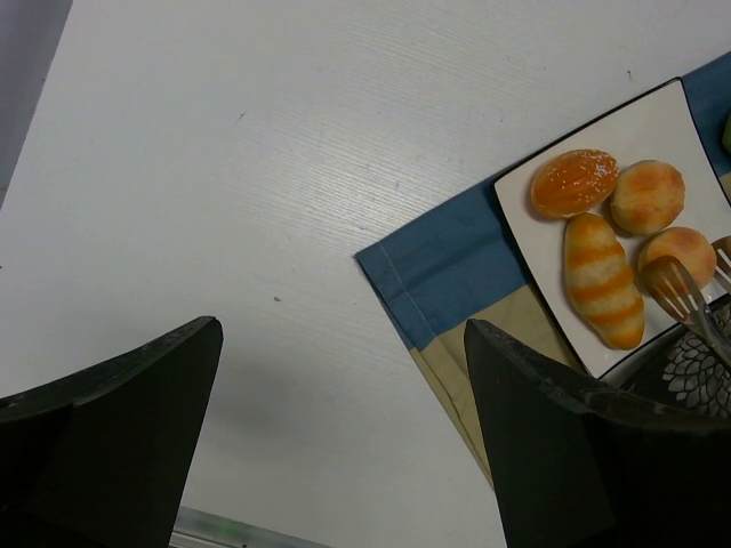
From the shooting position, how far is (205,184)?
0.405 metres

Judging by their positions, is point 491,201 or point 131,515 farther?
point 491,201

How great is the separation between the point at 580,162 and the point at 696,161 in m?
0.147

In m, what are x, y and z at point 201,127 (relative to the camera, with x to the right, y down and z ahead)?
(-0.140, -0.136, 0.403)

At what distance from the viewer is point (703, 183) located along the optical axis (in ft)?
1.419

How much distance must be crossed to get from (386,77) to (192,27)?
0.594 ft

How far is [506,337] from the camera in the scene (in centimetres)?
12.7

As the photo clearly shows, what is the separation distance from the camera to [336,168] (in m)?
0.414

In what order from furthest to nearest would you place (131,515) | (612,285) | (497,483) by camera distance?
(612,285)
(497,483)
(131,515)

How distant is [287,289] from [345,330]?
6.6 centimetres

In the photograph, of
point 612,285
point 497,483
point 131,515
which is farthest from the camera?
point 612,285

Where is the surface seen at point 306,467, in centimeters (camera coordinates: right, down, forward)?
(-4.7, 17.8, 42.0)

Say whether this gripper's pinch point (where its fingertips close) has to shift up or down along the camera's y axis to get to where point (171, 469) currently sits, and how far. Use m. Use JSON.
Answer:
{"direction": "down", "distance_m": 0.032}

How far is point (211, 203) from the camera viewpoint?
406 millimetres

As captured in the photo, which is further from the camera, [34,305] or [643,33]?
[643,33]

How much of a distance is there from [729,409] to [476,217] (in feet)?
1.083

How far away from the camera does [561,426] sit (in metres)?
0.083

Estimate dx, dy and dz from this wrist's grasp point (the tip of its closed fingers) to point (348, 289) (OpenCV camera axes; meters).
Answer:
(-0.002, -0.006, 0.269)

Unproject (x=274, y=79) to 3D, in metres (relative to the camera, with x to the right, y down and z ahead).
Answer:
(-0.075, -0.182, 0.408)

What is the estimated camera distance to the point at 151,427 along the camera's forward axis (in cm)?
10.1

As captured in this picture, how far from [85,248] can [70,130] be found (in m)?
0.105

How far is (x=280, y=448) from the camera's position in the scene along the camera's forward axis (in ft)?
1.369

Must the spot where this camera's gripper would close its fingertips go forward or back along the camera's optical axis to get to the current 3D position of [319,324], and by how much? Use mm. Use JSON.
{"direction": "forward", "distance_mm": 267}

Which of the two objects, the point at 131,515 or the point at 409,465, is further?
the point at 409,465

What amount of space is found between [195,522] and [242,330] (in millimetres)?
185

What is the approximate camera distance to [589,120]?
0.435 meters

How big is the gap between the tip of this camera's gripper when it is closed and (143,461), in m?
0.070
